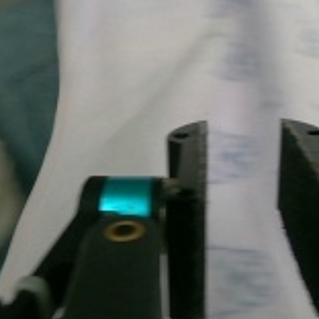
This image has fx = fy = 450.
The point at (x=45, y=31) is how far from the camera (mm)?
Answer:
370 mm.
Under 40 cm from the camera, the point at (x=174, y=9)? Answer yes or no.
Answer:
Yes.
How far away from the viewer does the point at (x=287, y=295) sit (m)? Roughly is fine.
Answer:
0.16 m.
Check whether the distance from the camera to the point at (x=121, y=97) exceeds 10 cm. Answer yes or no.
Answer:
Yes.
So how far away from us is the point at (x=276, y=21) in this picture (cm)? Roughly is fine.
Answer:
23 cm.
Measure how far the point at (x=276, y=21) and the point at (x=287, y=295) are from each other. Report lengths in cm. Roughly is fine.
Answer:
14 cm.
